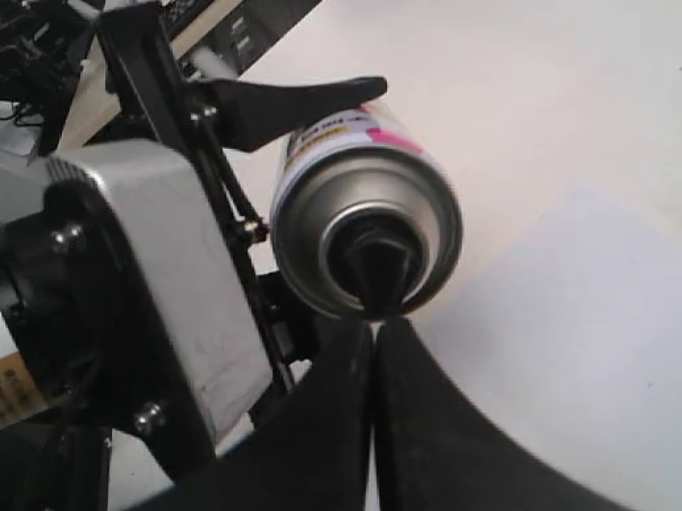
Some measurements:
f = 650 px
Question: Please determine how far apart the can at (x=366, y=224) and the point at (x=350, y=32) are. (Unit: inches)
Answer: I get 24.1 in.

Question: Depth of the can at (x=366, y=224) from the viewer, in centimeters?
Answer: 17.0 cm, roughly.

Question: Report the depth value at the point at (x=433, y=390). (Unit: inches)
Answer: Depth: 3.5 in.

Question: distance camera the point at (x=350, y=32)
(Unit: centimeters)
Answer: 73.1 cm, roughly.

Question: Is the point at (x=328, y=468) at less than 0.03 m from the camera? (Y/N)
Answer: N

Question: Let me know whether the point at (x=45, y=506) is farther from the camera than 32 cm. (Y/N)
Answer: Y

